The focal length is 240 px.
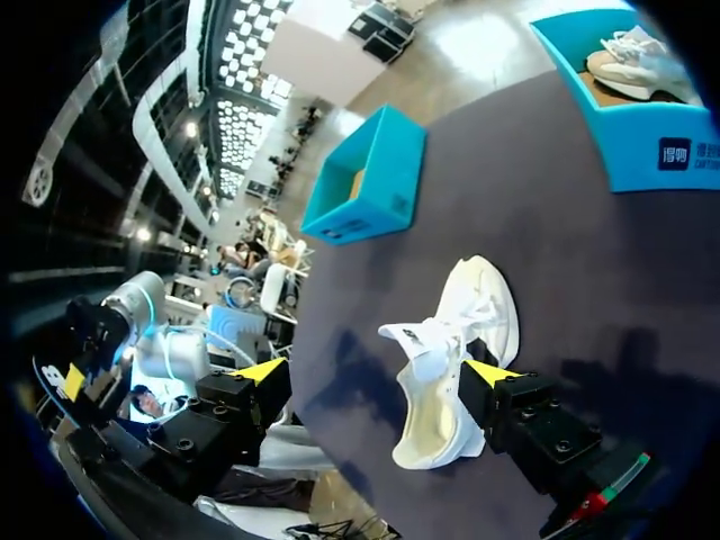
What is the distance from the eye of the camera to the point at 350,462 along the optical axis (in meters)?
0.44

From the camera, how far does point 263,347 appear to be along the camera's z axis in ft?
8.23

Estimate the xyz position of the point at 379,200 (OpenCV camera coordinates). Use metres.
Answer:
(0.008, -0.151, 0.456)

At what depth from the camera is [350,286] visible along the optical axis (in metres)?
0.65

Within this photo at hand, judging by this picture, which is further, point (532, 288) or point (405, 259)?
point (405, 259)

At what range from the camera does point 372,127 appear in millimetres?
569

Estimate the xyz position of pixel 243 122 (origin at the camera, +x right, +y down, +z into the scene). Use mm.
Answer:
(-3931, -4601, 5124)

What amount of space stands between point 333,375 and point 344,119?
5.28m

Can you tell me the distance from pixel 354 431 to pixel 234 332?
2.89 meters

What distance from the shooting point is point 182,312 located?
4.95 m

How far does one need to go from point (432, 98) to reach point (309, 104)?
4736 mm

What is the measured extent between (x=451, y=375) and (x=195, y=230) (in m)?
8.37

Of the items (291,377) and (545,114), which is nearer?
(545,114)

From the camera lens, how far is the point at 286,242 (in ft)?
8.50

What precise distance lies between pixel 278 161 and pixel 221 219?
259.4cm

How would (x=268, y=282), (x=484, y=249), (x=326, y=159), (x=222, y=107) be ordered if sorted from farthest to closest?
(x=222, y=107), (x=268, y=282), (x=326, y=159), (x=484, y=249)

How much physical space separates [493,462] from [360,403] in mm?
327

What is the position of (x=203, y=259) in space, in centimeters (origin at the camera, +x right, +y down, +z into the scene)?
(-545.3, -54.6, 603.3)

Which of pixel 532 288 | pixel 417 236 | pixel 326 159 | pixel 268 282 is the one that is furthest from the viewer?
pixel 268 282

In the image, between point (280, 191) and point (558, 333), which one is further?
point (280, 191)

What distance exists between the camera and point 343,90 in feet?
13.61

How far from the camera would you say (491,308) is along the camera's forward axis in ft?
0.80

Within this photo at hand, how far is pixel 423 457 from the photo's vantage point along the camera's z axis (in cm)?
20.6
